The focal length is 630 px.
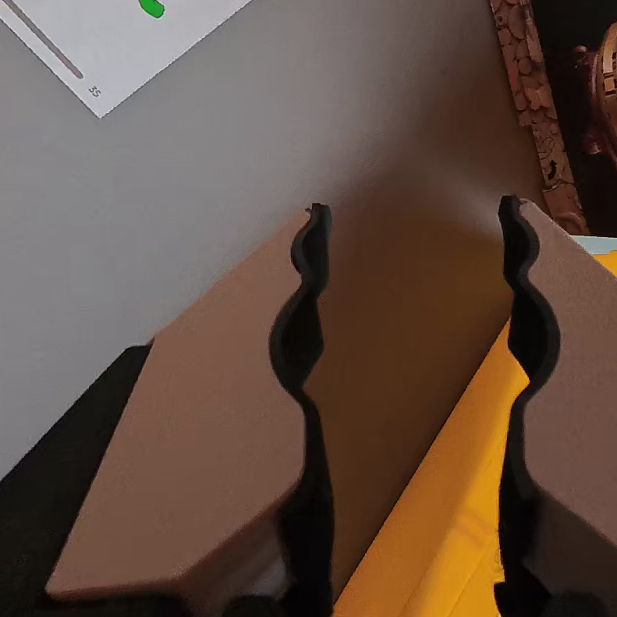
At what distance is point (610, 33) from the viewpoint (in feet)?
0.755

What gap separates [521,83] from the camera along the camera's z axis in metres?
0.286

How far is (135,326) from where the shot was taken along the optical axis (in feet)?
0.871

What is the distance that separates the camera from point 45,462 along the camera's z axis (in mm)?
84

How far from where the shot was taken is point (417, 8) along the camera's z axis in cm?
27.6

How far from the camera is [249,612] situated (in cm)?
6.4

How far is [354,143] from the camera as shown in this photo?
278 mm

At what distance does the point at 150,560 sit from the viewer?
7.1 centimetres

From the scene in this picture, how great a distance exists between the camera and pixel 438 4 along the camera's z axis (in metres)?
0.279
